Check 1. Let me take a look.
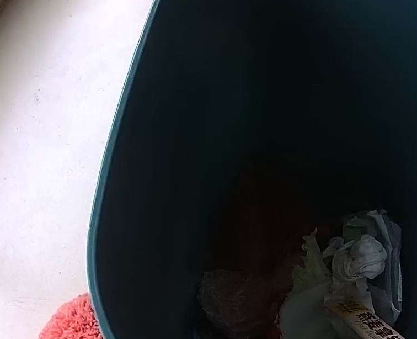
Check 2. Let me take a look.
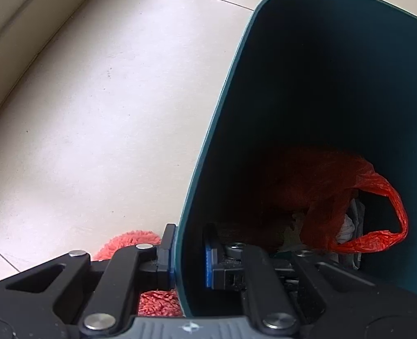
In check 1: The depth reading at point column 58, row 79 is 483 millimetres.
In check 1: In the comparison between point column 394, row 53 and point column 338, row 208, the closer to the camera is point column 394, row 53.
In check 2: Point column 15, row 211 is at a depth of 397 millimetres.
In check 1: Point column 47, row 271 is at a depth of 380 millimetres.
